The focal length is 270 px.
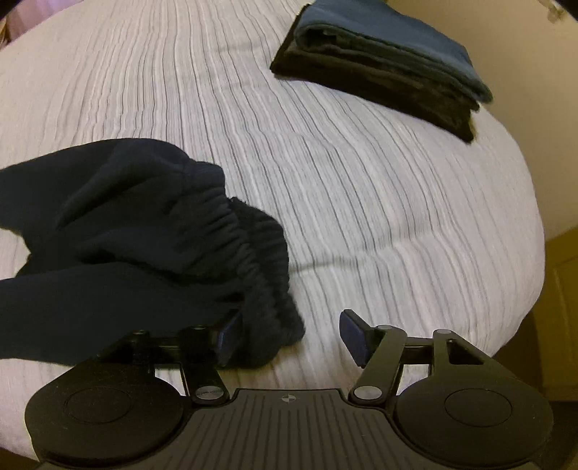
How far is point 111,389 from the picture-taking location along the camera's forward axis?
5.0 centimetres

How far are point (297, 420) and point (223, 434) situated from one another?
16 millimetres

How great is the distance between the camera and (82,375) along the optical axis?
5.2cm

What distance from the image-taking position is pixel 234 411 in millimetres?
51

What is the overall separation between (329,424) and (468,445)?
1.22 inches

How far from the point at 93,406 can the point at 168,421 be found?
0.020m

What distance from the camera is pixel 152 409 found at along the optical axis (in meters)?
0.047

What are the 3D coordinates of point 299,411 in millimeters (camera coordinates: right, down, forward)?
(3, 36, 53)

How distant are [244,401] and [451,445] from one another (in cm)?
4.7

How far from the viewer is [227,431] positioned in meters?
0.045

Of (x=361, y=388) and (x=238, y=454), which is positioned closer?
(x=238, y=454)

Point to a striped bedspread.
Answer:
[361, 202]

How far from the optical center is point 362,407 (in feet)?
0.175

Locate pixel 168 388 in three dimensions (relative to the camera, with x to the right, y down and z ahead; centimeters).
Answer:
(-3.0, 3.4, 5.6)

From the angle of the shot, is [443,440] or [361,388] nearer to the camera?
[443,440]

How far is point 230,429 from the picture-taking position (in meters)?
0.046

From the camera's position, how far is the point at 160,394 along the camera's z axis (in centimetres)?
5.3
